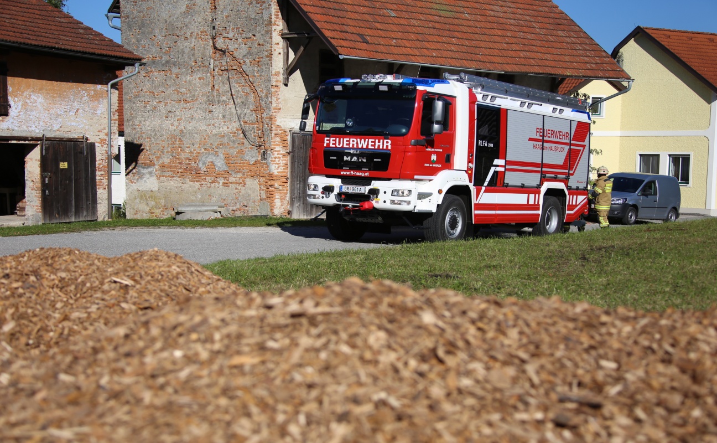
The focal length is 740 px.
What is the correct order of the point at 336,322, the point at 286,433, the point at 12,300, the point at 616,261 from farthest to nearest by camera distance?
the point at 616,261 > the point at 12,300 > the point at 336,322 > the point at 286,433

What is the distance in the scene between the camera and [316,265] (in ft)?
32.1

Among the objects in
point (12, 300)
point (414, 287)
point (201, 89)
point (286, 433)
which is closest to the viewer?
point (286, 433)

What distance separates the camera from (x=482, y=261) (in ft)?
33.4

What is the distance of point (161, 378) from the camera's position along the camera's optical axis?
3.81 metres

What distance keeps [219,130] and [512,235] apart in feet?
29.5

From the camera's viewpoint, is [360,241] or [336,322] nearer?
[336,322]

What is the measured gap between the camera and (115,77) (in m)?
20.2

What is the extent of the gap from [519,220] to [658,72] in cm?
2232

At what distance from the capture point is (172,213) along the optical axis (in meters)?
22.4

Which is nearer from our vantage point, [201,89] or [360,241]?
[360,241]

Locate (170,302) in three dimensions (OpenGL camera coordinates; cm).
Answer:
(-154, -66, -608)

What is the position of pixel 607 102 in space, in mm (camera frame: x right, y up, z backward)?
(11836, 5648, -35375)

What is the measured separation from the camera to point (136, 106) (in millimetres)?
22906

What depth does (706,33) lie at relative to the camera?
36.2m

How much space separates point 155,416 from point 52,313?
8.92 feet

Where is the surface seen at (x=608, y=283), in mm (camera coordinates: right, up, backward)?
(2897, -714, -8602)

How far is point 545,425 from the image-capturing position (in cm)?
367

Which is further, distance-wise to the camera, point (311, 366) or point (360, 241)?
point (360, 241)

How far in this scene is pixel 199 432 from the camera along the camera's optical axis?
134 inches

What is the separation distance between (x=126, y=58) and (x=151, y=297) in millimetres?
15093

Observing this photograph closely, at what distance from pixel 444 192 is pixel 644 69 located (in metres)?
25.3

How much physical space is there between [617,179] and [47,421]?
76.8 ft
